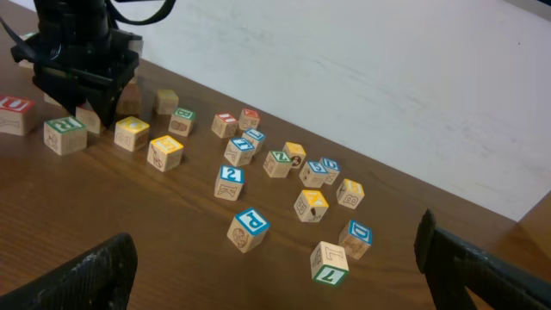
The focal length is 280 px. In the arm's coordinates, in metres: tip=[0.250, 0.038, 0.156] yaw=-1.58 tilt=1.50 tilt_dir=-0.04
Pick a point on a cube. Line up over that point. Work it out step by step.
Cube: at (250, 226)
Spot straight below the gripper: below the image
Gap right in the image: about 0.022 m
Gap up in the image: about 0.149 m
Image right, in the arm's axes = (cos(yaw), sin(yaw)) = (cos(-1.58), sin(-1.58)) = (-0.009, -1.000)
Image up, in the arm's axes = (-sin(yaw), cos(yaw)) = (1.000, -0.009)
Move = gap right * image right + gap up * image up = 0.022 * (-0.009, -1.000) + 0.149 * (1.000, -0.009) = (0.149, -0.023) m
Goal = tip + move = (0.250, 0.038) + (0.149, -0.023) = (0.399, 0.015) m
Distance to move = sqrt(0.149^2 + (-0.023)^2) = 0.151 m
Lined up before the move (within 0.02 m)? 0.151 >= 0.02, so no
